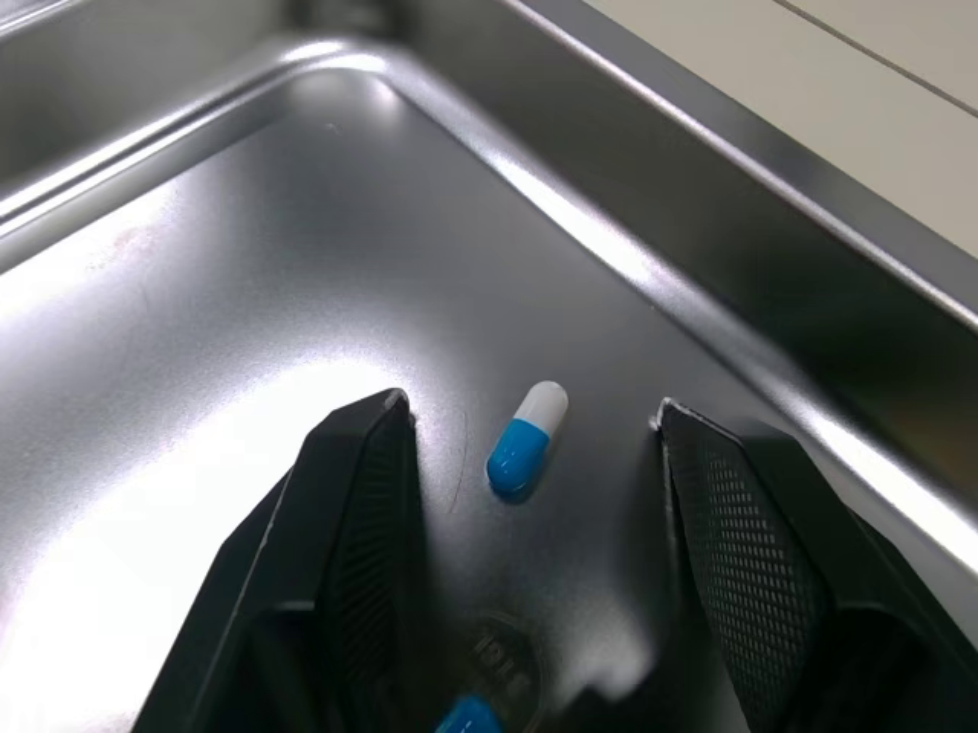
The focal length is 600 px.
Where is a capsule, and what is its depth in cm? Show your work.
Position in the image: (514, 461)
Opposite edges: (497, 492), (556, 383)
Size in pixels = sqrt((556 - 497)^2 + (492 - 383)^2) = 124 px
Actual size: about 2.2 cm
Depth = focal length * actual size / size in pixels = 600 * 2.2 / 124 = 10.6 cm
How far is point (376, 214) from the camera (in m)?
0.124
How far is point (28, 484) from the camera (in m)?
0.098
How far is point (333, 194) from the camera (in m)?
0.126
